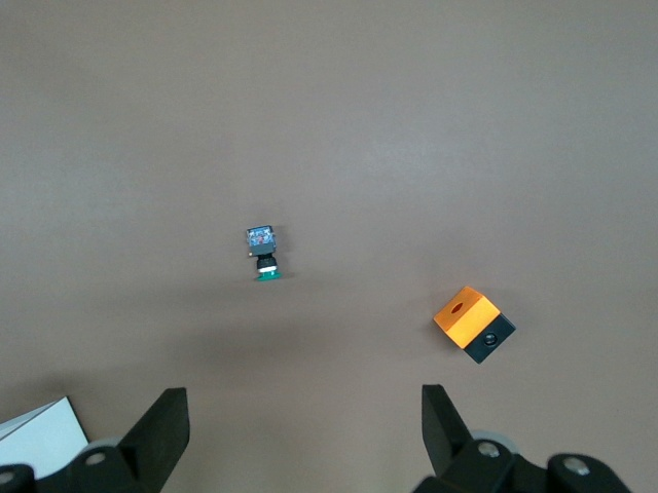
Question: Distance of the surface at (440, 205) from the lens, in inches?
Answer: Approximately 23.2 inches

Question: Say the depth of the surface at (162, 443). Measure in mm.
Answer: Approximately 127 millimetres

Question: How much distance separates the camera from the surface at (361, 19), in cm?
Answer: Approximately 56.3 centimetres

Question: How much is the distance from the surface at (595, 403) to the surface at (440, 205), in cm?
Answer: Approximately 39.9 centimetres

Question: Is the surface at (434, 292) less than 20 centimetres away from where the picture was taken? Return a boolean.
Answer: False

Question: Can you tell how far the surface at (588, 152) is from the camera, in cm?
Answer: Approximately 57.8 centimetres

